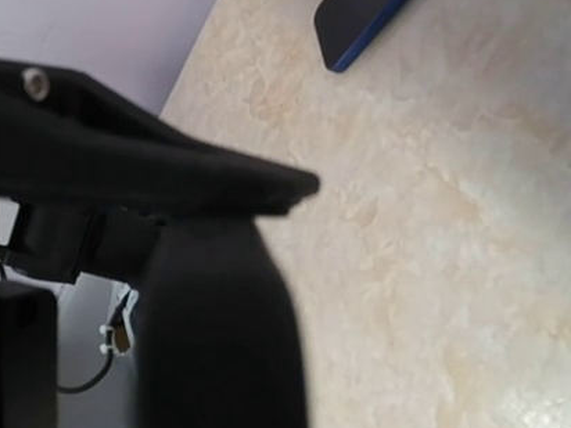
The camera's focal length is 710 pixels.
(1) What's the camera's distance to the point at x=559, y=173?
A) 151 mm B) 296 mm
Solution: B
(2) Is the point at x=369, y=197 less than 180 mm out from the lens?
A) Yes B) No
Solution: B
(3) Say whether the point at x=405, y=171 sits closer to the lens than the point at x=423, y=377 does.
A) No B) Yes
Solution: A
